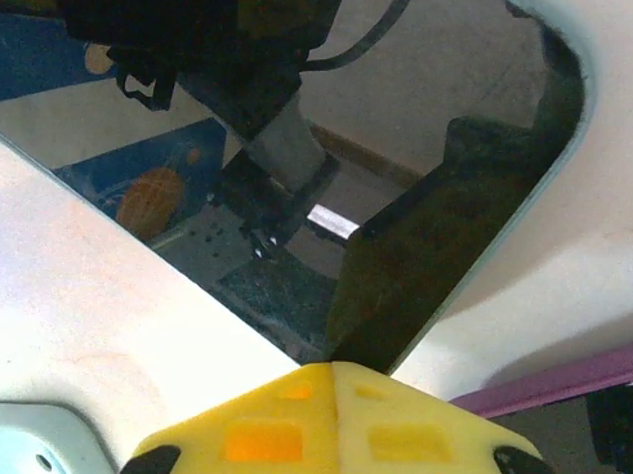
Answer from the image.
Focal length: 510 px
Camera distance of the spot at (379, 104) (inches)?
approximately 3.2 inches
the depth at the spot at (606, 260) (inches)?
approximately 3.1 inches
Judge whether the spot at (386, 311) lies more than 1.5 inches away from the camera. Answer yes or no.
yes
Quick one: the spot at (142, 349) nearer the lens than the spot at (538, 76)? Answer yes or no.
no
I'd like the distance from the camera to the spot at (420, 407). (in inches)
approximately 3.0 inches
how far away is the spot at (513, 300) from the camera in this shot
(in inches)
approximately 3.5 inches
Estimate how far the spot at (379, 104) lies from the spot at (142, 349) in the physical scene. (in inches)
approximately 3.6 inches
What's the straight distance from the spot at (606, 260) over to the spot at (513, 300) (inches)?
approximately 0.6 inches
